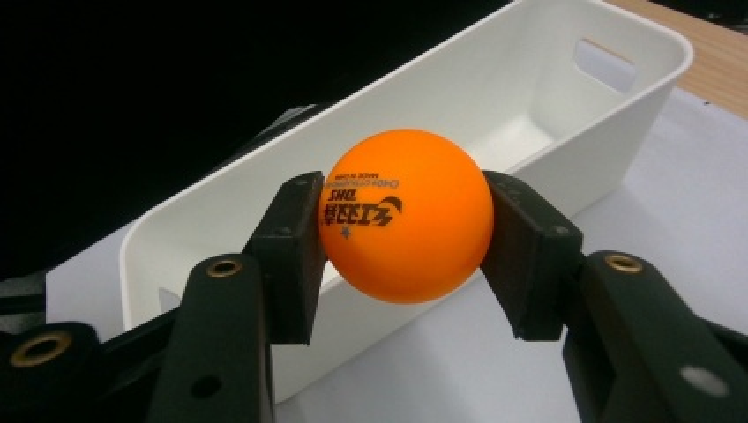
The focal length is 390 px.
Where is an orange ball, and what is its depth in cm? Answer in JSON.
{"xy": [406, 205], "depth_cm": 7.9}
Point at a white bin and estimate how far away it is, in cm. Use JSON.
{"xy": [540, 89], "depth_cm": 26.8}
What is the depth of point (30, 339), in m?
0.057
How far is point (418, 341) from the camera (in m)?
0.225
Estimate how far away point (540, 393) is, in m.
0.194
